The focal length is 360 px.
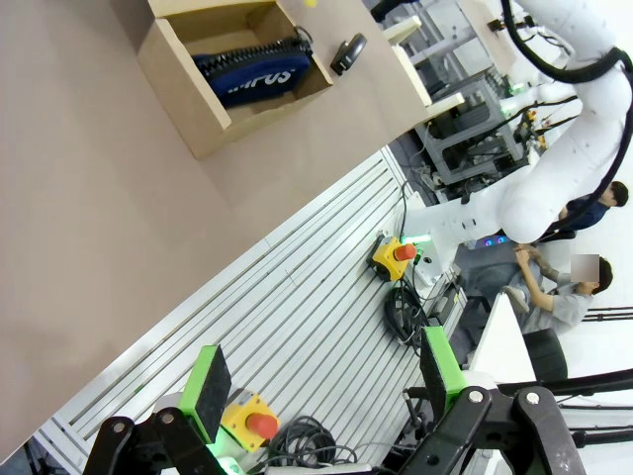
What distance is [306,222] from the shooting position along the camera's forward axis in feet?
2.462

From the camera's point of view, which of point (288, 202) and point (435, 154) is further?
point (435, 154)

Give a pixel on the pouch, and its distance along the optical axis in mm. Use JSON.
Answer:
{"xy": [251, 65], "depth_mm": 426}

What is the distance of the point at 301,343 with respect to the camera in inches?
26.87

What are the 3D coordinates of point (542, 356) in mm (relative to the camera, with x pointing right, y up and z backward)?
(1069, -539, -1414)

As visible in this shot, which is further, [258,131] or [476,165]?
[476,165]

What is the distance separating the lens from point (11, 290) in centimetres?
27.5

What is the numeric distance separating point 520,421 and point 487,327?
1.129 meters

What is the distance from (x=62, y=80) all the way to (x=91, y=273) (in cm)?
24.9

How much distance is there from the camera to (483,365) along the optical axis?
0.978m

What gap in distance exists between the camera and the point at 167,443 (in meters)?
0.080

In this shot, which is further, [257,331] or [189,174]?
[257,331]

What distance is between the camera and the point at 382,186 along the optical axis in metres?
0.947

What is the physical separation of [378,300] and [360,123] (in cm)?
41.5

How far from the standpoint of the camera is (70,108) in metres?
0.346

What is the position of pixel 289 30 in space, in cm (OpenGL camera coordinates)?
(-4.6, 35.1, -52.1)

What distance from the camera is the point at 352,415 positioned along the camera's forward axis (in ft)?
2.406

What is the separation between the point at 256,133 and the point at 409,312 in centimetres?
59.1

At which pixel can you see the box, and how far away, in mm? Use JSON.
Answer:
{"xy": [187, 93], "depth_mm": 397}
